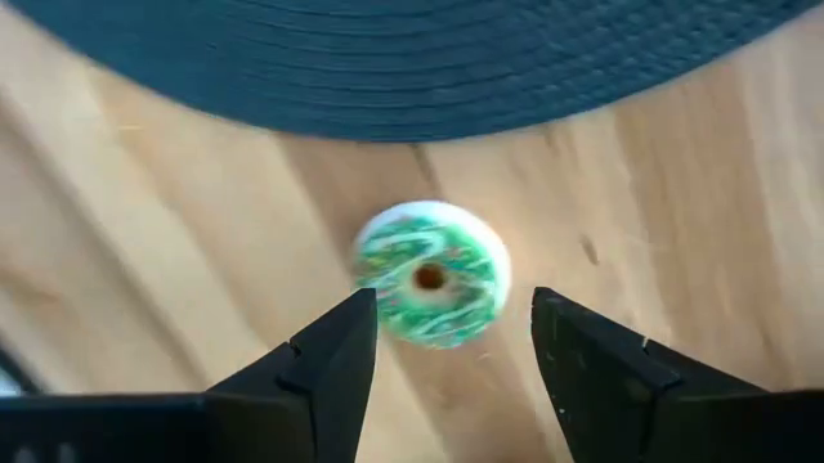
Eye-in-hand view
After going 10 millimetres forward, am I still short of the lone green donut at <431, 273>?
(A) Yes (B) No
A
How far is the lone green donut at <431, 273> laterally from where the fingertips are?
7 millimetres to the left
